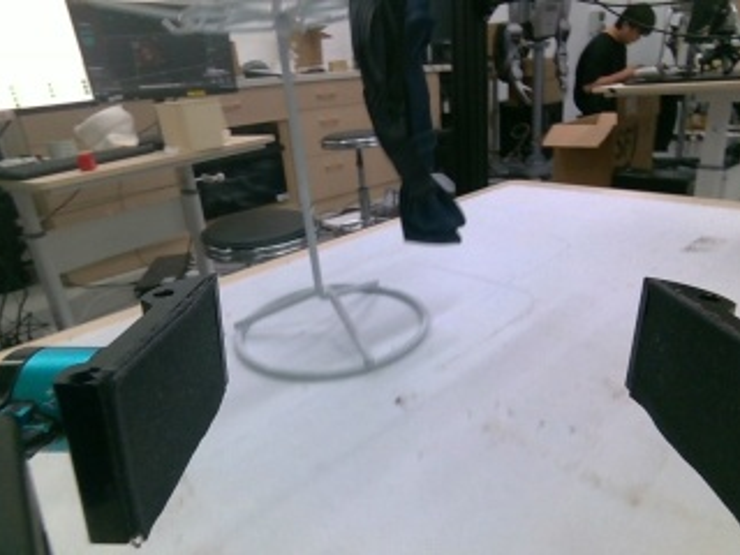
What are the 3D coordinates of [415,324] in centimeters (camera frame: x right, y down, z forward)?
(3.2, 3.4, 35.7)

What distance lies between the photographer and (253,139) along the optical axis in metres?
1.706

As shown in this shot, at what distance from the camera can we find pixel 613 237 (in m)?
0.491

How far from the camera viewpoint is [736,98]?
1.658 m

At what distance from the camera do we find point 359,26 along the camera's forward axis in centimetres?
27.3

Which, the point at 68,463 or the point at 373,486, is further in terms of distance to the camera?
the point at 68,463

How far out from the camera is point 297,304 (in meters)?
0.405

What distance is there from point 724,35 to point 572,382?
6.554 ft

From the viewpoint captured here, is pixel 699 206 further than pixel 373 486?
Yes

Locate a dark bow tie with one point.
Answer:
(408, 114)

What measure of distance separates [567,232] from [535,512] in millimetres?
371

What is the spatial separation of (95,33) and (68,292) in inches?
47.38

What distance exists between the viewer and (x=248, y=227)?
135.6 centimetres

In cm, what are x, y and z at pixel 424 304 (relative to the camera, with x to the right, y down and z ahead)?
(4.2, 2.0, 38.5)

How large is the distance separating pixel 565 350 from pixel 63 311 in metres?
1.801

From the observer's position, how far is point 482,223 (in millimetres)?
566

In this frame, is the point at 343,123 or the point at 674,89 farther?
the point at 343,123

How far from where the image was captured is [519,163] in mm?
3605
